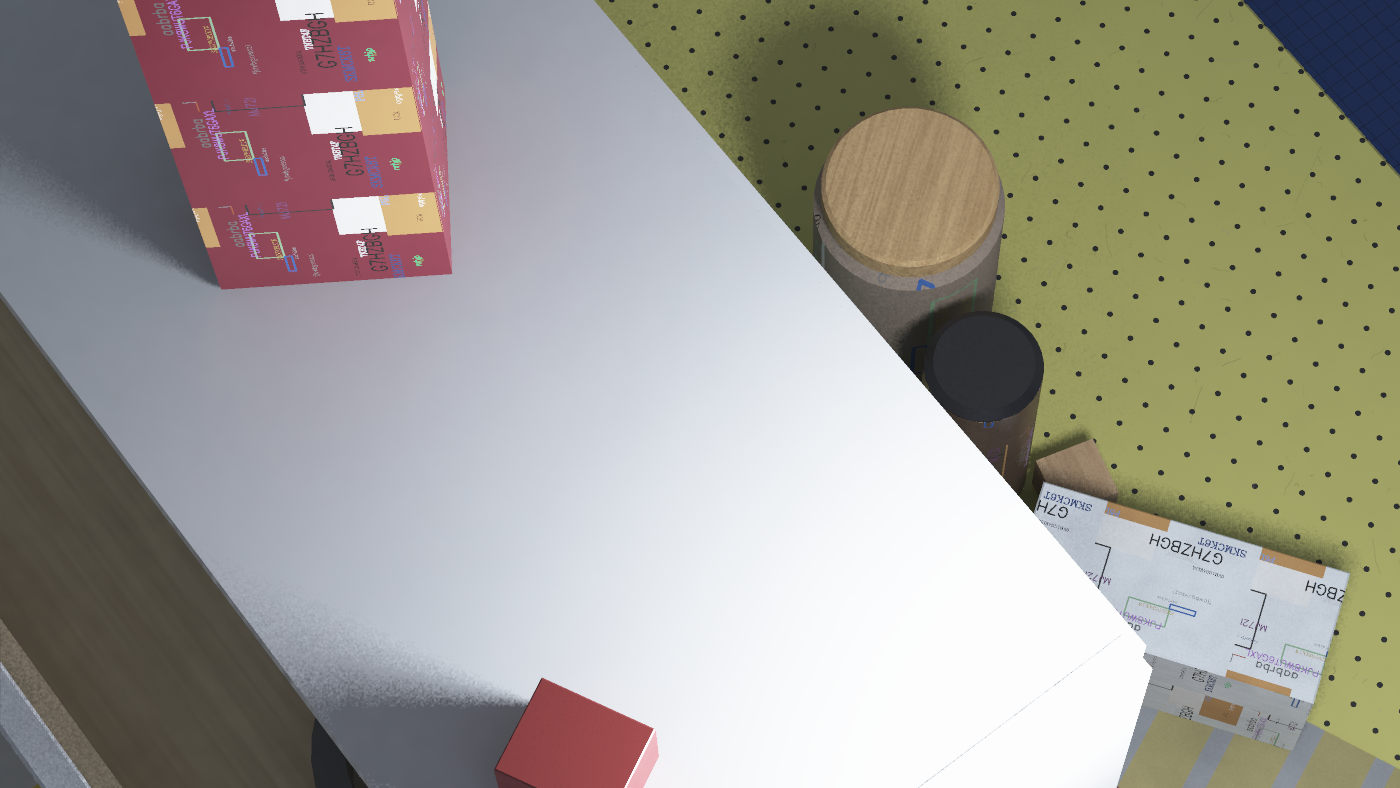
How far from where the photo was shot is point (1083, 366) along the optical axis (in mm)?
1708

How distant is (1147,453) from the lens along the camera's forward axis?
1691mm

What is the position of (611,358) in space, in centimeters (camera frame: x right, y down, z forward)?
(-2.8, -1.1, 112.0)

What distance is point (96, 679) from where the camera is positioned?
1192 millimetres

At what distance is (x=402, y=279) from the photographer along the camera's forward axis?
113.2 cm

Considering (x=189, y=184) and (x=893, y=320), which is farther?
(x=893, y=320)

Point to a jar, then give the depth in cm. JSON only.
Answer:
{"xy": [910, 223], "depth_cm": 157.1}

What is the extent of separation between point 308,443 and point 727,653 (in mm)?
148

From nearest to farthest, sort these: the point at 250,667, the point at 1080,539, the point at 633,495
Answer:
the point at 633,495
the point at 250,667
the point at 1080,539

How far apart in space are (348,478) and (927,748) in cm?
19.8

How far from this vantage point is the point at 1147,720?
163.8 cm

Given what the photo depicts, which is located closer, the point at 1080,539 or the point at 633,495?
the point at 633,495

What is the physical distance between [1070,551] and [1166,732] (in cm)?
10.7

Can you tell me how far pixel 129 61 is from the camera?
116.4cm

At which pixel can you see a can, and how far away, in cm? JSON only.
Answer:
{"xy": [989, 386], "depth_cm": 156.1}

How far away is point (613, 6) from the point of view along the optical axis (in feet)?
5.870

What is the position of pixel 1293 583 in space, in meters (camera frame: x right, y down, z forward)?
(0.264, 0.084, 1.584)

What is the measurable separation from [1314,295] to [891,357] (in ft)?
2.125

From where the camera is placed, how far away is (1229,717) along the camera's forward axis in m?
1.616
